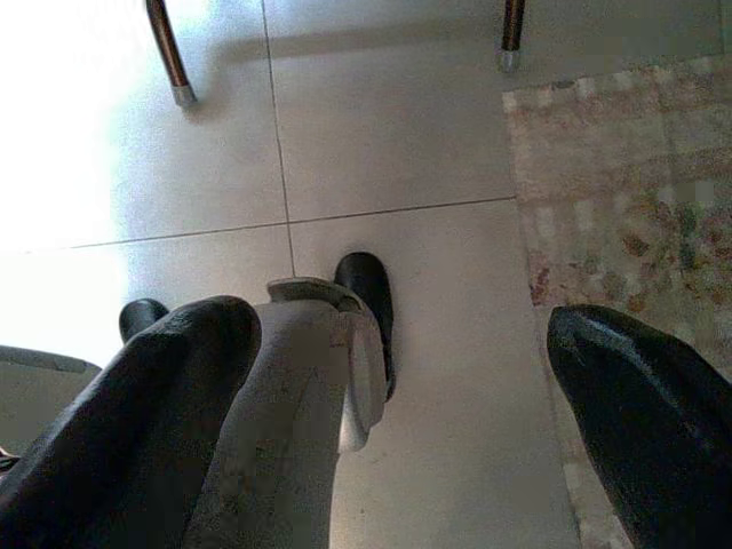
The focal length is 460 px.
[request] checking depth order, pixel column 536, row 512 or pixel column 132, row 422 nearer the camera?
(A) pixel column 536, row 512 (B) pixel column 132, row 422
[reply] B
[request] I'd like the distance from the camera to pixel column 428, row 275.
(A) 0.605 metres (B) 0.294 metres
[reply] A
[request] What's the depth of pixel column 456, row 224 in this frame?
(A) 0.605 metres (B) 3.125 metres (C) 1.045 metres (D) 1.807 metres
[reply] A
